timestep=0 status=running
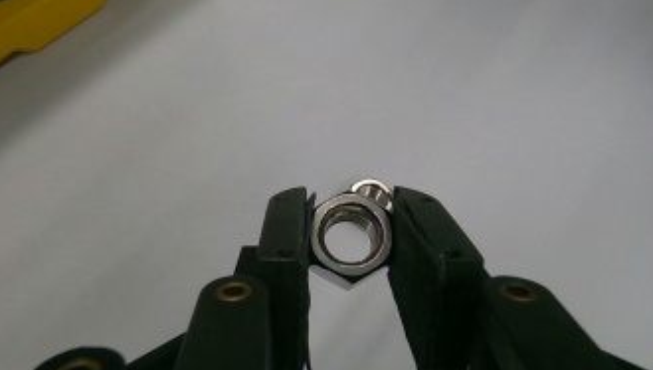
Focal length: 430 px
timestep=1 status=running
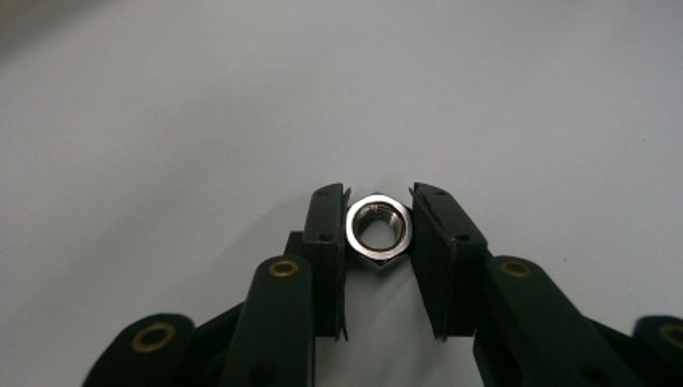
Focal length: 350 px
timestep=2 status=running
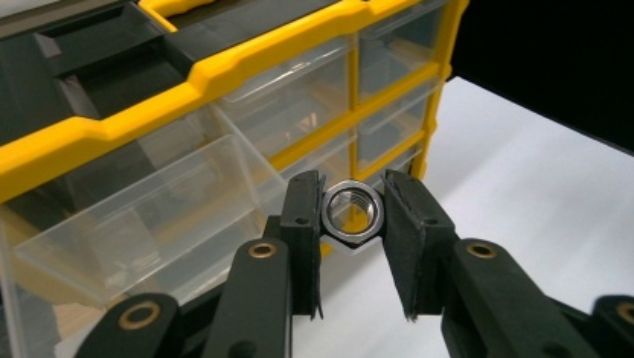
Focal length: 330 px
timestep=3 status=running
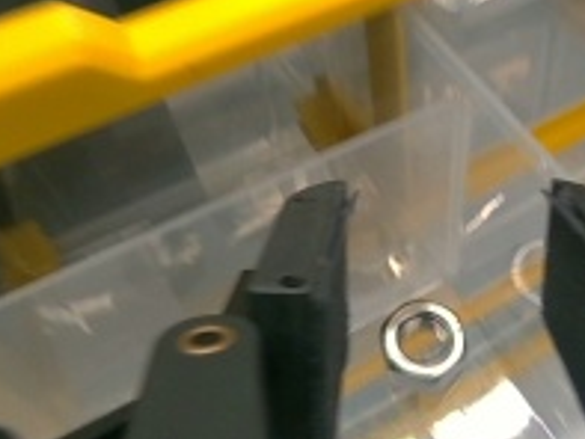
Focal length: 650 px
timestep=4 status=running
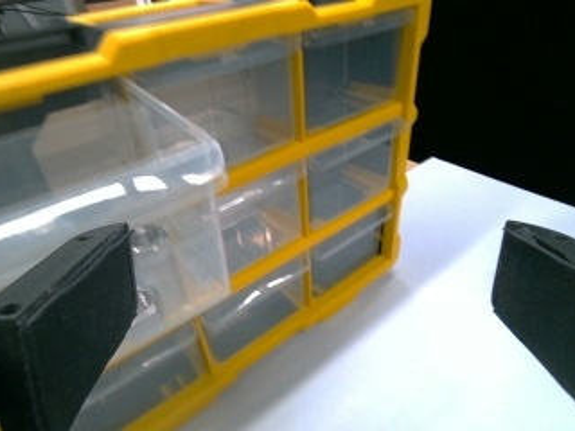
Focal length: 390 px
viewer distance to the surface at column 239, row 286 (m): 0.324
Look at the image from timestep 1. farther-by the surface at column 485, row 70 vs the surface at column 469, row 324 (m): 0.070
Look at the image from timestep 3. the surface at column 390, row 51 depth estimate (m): 0.160
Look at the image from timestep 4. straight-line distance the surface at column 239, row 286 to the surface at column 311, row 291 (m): 0.112
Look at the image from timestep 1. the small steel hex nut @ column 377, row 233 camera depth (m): 0.099
